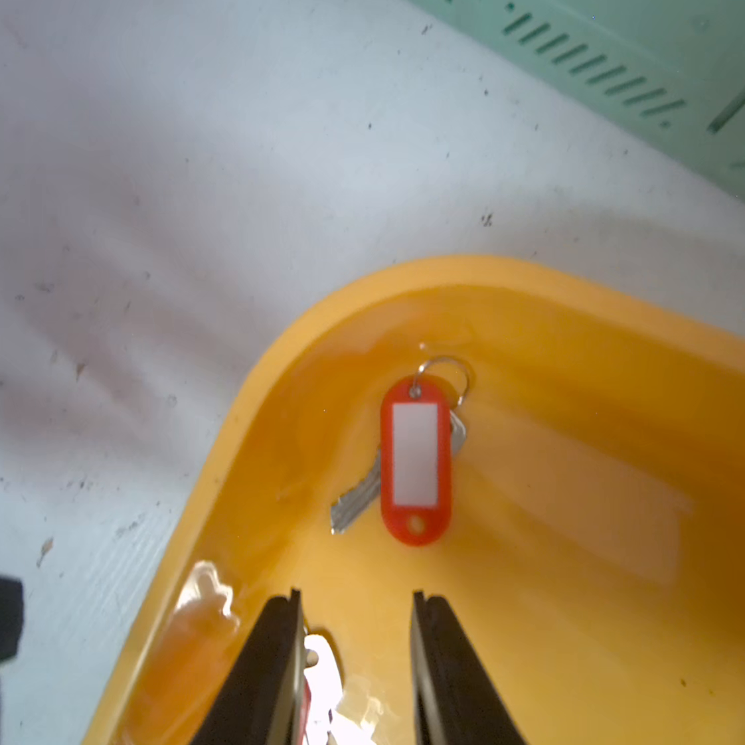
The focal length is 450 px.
Would you need to slide right to line up with the red-tagged key at <415, 408>?
A: No
B: Yes
B: Yes
Advance the TCP 3 cm along its approach direction: would it remain short of the red-tagged key at <415, 408>?
A: Yes
B: No
A: Yes
